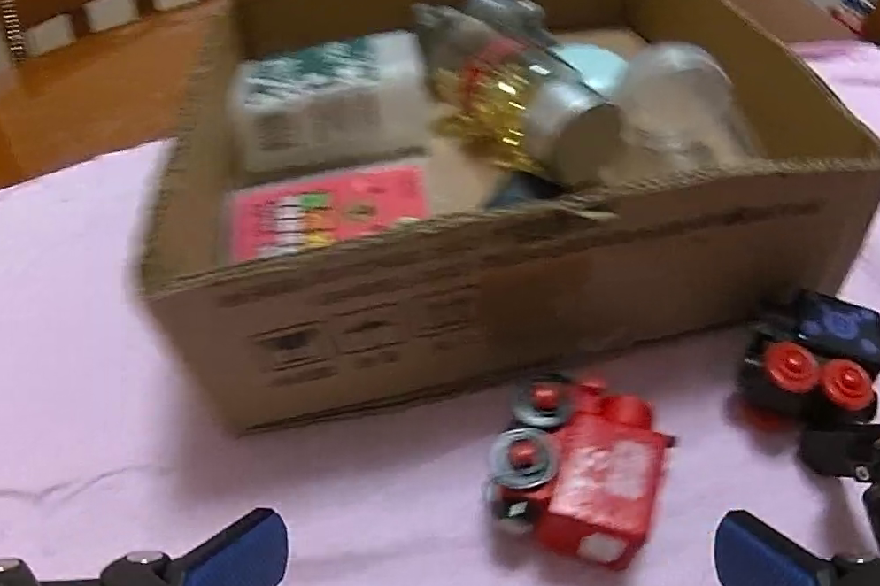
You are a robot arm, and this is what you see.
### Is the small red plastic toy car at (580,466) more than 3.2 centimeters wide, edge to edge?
yep

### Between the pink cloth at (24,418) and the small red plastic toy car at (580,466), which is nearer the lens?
Of the small red plastic toy car at (580,466) and the pink cloth at (24,418), the lower depth value goes to the small red plastic toy car.

